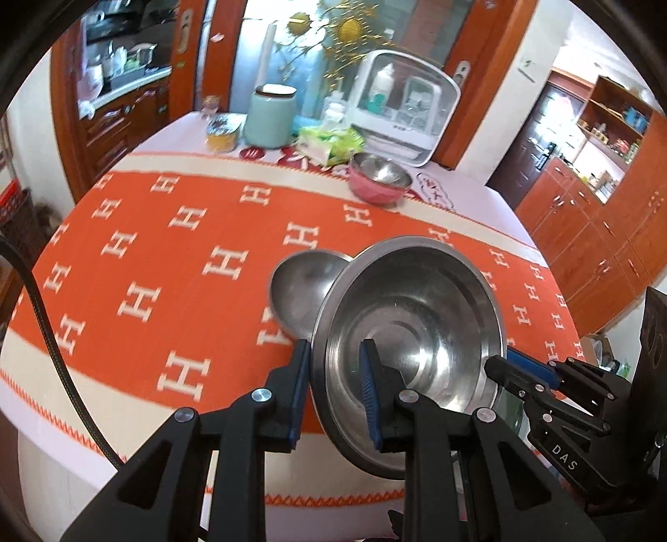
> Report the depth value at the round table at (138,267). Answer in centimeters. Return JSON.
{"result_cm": 25.7}
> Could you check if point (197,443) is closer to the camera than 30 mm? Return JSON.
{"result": false}
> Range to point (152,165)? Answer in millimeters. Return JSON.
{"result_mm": 381}
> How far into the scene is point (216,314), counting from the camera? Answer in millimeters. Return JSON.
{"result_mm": 256}
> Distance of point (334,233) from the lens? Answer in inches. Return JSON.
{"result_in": 15.0}
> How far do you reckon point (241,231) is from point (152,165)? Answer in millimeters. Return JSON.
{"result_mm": 286}
